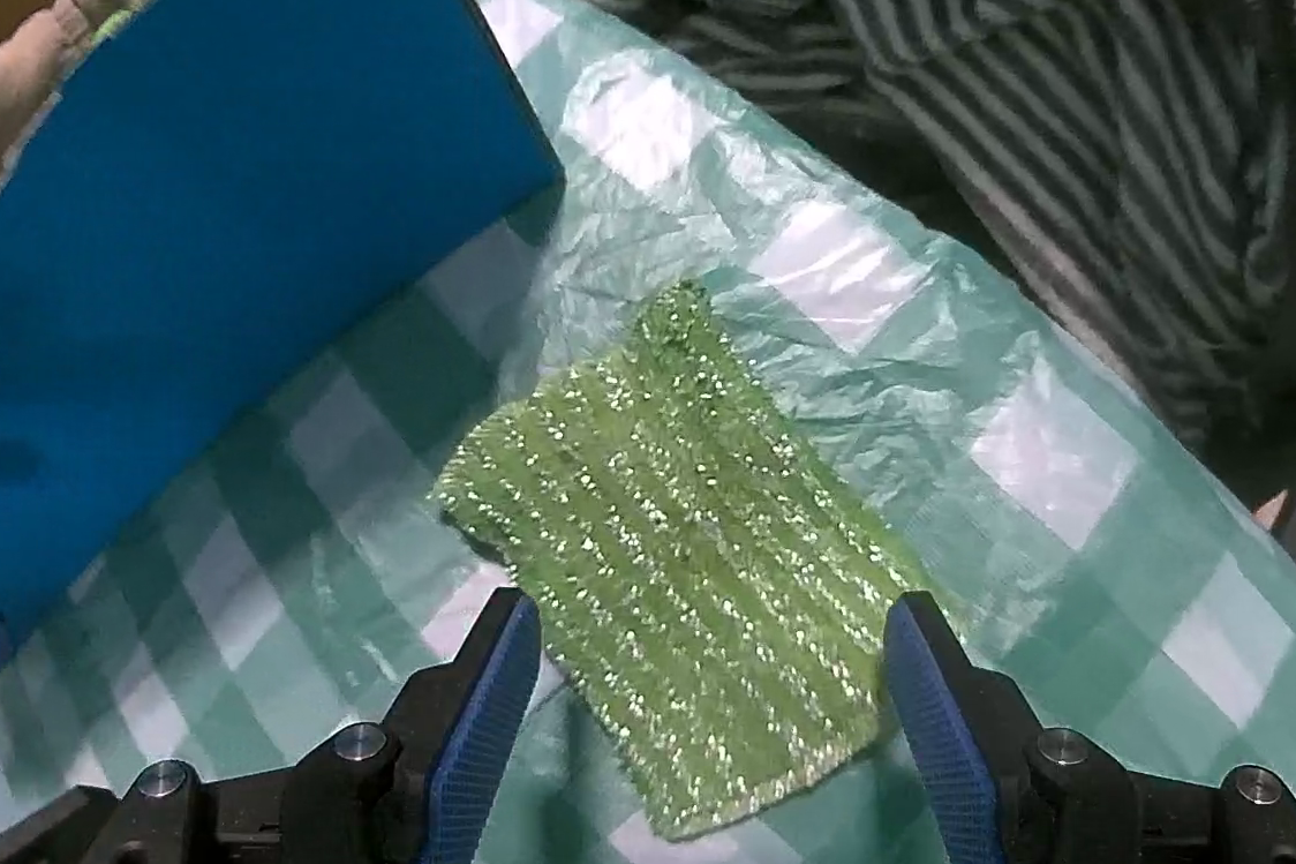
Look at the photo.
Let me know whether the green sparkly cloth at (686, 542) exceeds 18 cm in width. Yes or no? no
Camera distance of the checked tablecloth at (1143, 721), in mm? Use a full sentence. The checked tablecloth at (1143, 721) sits 134 mm from the camera.
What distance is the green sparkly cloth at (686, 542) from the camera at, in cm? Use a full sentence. Measured from the camera, the green sparkly cloth at (686, 542) is 14.3 cm away.
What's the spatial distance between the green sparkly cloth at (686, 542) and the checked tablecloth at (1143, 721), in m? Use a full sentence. distance from the green sparkly cloth at (686, 542) to the checked tablecloth at (1143, 721) is roughly 0.116 m
